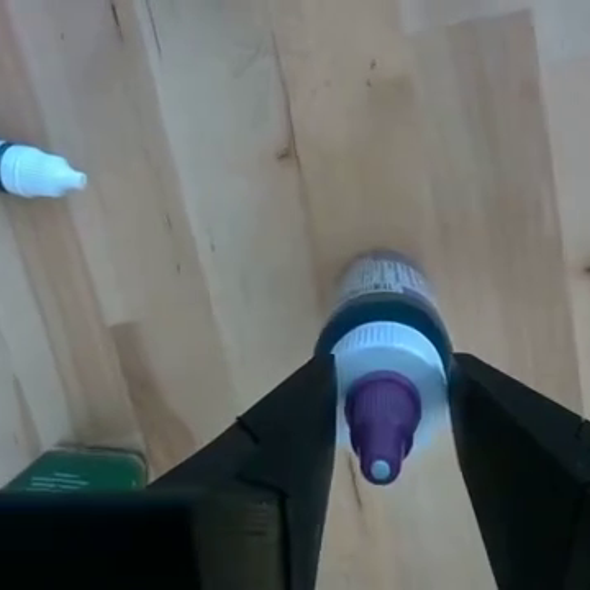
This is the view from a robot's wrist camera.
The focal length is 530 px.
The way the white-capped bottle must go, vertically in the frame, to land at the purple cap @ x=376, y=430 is down.
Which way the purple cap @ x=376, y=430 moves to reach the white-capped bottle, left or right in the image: left.
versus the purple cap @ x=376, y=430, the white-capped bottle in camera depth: farther
